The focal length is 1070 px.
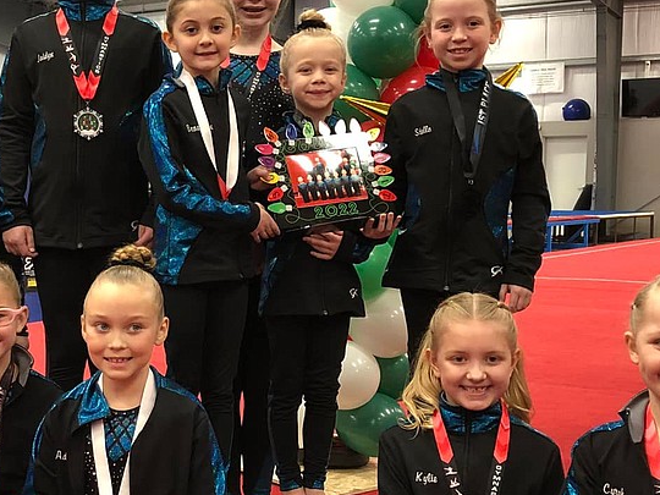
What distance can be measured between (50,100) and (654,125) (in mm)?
16721

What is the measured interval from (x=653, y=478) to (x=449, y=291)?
888 mm

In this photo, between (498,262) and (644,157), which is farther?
(644,157)

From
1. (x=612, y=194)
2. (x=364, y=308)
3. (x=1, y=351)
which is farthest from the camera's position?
(x=612, y=194)

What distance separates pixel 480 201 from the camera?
261cm

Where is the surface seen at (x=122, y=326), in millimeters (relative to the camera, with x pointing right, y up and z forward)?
(-377, -145, 1914)

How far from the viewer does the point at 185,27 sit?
2403 mm

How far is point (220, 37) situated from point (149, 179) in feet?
1.17

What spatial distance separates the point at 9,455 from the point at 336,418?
1.36 metres

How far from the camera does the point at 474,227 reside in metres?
2.59

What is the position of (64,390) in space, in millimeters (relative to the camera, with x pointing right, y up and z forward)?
(-609, -328, 2389)

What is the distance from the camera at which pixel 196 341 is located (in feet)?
8.02

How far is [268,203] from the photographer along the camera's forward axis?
8.20 feet

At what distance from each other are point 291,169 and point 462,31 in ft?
1.66

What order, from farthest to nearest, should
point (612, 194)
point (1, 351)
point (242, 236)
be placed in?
point (612, 194) → point (242, 236) → point (1, 351)

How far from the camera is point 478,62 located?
2631 mm

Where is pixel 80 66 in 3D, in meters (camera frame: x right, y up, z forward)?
(-0.60, 0.43, 2.53)

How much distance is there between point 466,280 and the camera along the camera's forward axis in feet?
8.43

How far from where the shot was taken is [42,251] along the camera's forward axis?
2497 millimetres

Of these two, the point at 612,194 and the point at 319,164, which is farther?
the point at 612,194

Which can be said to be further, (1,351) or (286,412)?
(286,412)

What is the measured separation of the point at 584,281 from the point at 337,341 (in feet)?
23.4

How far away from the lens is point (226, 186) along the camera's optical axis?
8.12 ft
